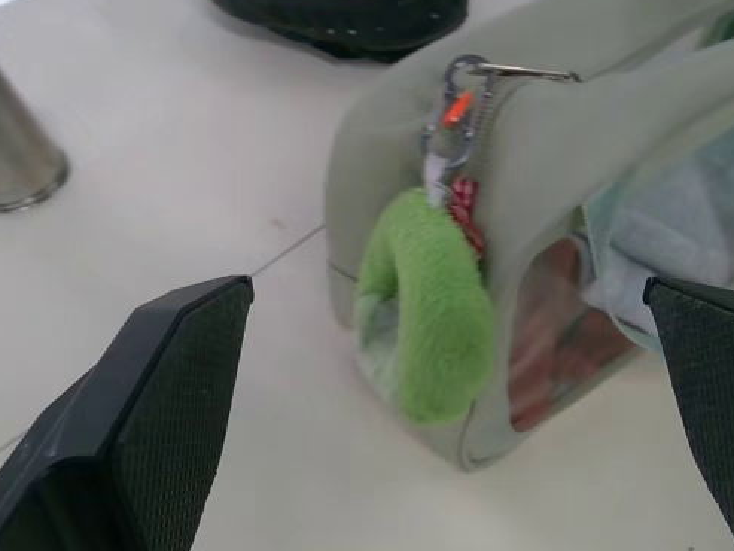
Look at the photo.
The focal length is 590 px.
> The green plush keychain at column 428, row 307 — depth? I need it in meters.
About 0.145 m
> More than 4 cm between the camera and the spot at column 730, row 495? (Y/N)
Y
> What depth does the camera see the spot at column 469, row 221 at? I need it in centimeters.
About 16.1 cm
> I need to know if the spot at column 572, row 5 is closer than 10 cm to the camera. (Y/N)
N
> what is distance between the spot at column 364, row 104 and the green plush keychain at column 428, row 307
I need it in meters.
About 0.076 m
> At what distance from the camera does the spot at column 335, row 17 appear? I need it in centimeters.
About 40.2 cm
